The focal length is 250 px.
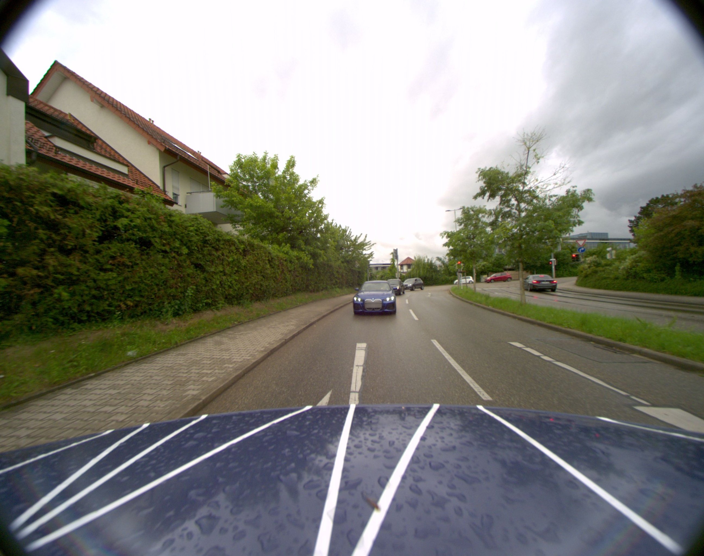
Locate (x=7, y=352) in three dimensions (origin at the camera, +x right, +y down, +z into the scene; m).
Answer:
(-5.03, 1.05, 3.60)

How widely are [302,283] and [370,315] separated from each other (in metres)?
6.74

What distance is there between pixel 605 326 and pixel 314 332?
761 cm

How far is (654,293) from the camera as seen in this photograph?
14768 mm

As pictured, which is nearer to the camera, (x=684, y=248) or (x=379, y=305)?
(x=379, y=305)

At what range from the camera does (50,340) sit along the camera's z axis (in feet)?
13.5

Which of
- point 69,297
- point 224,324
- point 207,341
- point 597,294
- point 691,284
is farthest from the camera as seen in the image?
point 597,294

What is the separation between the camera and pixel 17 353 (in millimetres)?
3676

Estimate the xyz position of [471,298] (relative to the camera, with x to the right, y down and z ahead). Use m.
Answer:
(7.33, 1.11, 15.38)

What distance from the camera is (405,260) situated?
2624 inches

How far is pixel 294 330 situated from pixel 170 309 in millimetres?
3258

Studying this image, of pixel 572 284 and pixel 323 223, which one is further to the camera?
pixel 572 284

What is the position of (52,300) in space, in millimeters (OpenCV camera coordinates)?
(-4761, 306, 3907)

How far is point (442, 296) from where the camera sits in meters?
19.3

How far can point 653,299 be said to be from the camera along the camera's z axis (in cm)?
1319

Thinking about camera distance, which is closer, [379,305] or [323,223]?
[379,305]

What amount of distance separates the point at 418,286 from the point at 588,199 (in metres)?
23.7

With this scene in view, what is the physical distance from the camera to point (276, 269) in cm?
1195

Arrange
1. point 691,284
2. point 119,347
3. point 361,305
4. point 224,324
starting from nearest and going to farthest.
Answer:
point 119,347 < point 224,324 < point 361,305 < point 691,284

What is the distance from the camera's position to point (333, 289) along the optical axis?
74.4 ft

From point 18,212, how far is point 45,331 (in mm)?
1979

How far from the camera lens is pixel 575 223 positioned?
8.55m

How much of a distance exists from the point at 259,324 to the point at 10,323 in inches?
208
